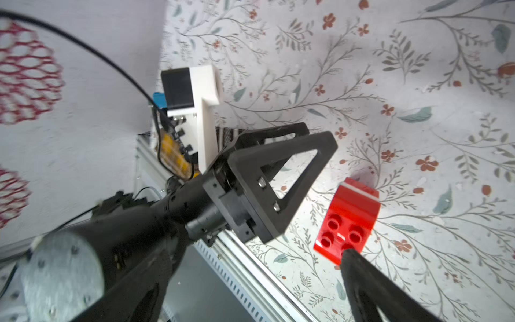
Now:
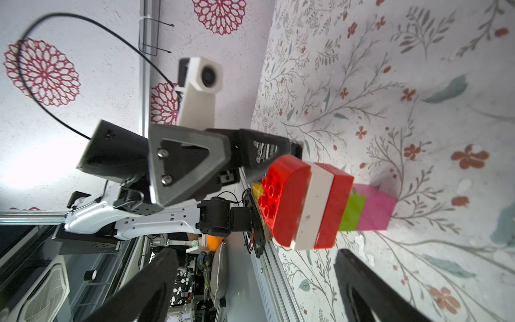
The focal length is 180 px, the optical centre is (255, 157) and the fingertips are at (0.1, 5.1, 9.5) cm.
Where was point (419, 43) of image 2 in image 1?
[399, 68]
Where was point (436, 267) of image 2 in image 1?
[399, 229]
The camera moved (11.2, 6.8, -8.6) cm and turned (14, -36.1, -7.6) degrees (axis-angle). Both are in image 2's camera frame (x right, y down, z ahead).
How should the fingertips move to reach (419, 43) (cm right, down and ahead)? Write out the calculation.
Same point in image 1: (399, 68)
Lens distortion: small
Without the rotation = (399, 68) rotated by (-14, 36.1, 7.6) degrees = (850, 79)
Parallax in x = 850 - 419 = 431 px
Pixels from centre = 850 - 255 = 595 px
Depth = (focal length * move right - pixels from centre * move ahead) / parallax = (180 * 11.2 - 595 * (-8.6)) / 431 = (2016 - (-5117)) / 431 = 7133 / 431 = 16.5 cm
Right of the camera: about 15.1 cm
Down from the camera: about -9.7 cm
Offset = (right, down, depth) - fingertips = (15.1, -9.7, 16.5) - (0.1, 5.1, 9.5) = (15.0, -14.8, 7.0) cm
Between the fingers? no
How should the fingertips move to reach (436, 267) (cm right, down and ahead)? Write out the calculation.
Same point in image 1: (399, 229)
Lens distortion: small
Without the rotation = (399, 229) rotated by (-14, 36.1, 7.6) degrees = (1142, 699)
Parallax in x = 1142 - 436 = 706 px
Pixels from centre = 1142 - 255 = 887 px
Depth = (focal length * move right - pixels from centre * move ahead) / parallax = (180 * 11.2 - 887 * (-8.6)) / 706 = (2016 - (-7628.2)) / 706 = 9644.2 / 706 = 13.7 cm
Right of the camera: about 13.8 cm
Down from the camera: about 7.8 cm
Offset = (right, down, depth) - fingertips = (13.8, 7.8, 13.7) - (0.1, 5.1, 9.5) = (13.7, 2.7, 4.2) cm
Between the fingers? no
